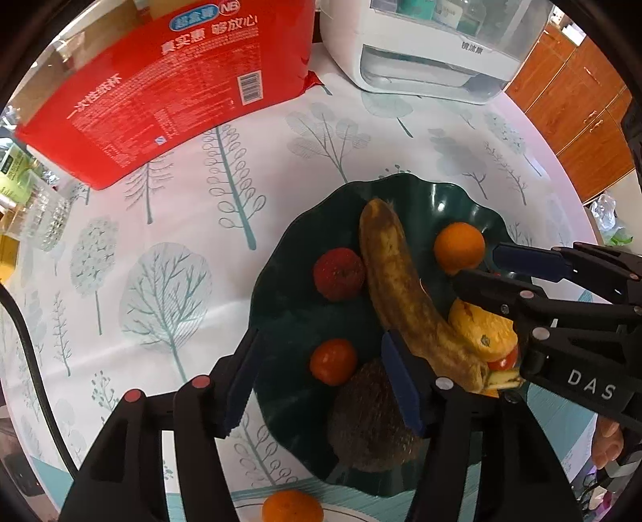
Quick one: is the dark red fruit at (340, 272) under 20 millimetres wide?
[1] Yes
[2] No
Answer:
[2]
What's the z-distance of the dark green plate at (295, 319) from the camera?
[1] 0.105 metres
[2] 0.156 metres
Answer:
[2]
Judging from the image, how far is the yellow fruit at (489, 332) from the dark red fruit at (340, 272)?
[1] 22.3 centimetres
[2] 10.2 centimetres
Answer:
[2]
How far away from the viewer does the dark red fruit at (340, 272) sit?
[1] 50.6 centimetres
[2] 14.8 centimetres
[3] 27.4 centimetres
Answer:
[2]
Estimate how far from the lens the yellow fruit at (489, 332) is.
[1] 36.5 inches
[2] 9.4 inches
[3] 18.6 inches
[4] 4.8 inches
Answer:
[4]
